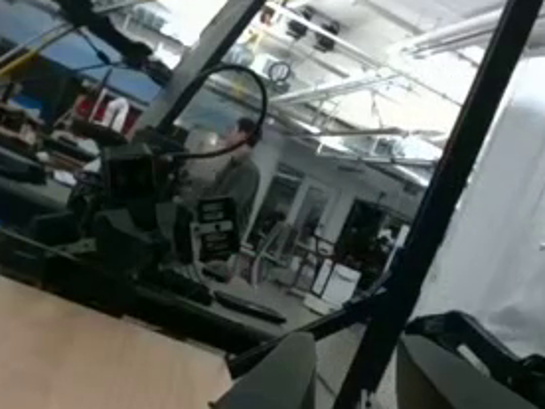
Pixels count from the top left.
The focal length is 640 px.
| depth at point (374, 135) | 507.2 centimeters. |
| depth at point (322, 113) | 515.0 centimeters. |
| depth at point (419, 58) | 505.0 centimeters. |
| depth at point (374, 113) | 510.4 centimeters. |
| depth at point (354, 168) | 503.1 centimeters. |
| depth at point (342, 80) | 513.9 centimeters. |
